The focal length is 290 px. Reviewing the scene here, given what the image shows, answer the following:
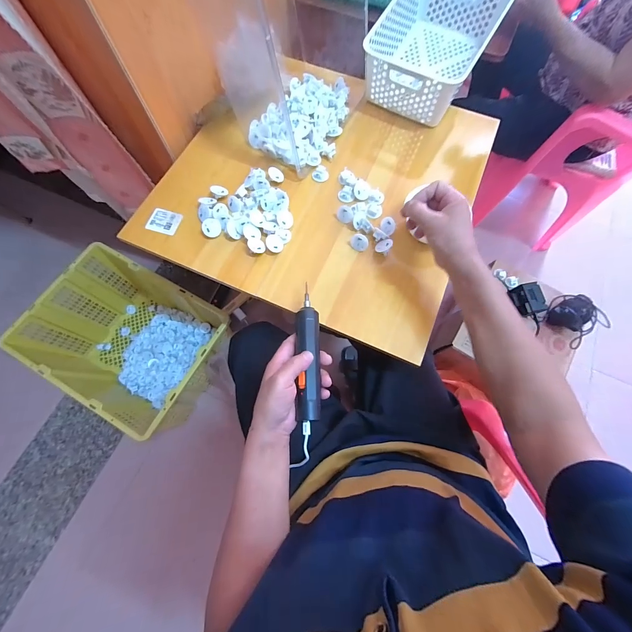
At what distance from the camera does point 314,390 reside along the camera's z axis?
1.272 ft

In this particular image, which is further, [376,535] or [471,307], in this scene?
[471,307]

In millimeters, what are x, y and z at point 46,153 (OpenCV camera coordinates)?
(-578, -349, 615)

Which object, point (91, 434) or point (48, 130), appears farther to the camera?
point (91, 434)

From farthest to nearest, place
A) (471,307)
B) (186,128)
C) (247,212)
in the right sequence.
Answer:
(186,128), (247,212), (471,307)

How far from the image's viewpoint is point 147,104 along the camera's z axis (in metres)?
0.518

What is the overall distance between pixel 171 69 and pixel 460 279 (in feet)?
2.065

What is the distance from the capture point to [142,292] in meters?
1.002

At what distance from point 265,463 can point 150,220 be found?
48.6 cm

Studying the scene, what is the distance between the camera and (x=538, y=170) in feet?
2.599

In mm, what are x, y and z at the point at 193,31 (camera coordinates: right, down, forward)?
(-234, -545, 548)

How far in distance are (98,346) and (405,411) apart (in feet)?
3.213

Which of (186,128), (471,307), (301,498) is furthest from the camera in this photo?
(186,128)

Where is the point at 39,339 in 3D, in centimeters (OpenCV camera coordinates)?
(-75.9, 6.5, 78.7)

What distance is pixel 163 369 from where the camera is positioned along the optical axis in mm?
858

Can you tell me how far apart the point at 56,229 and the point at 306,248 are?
48.16 inches

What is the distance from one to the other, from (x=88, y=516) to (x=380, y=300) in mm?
986

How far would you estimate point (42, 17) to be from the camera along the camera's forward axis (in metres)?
0.443

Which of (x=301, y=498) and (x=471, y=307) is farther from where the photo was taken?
(x=301, y=498)

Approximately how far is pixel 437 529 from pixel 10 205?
1601 mm

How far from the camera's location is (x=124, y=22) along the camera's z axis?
0.430m

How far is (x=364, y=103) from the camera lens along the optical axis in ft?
2.153

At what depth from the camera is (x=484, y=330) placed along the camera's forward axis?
1.217 ft
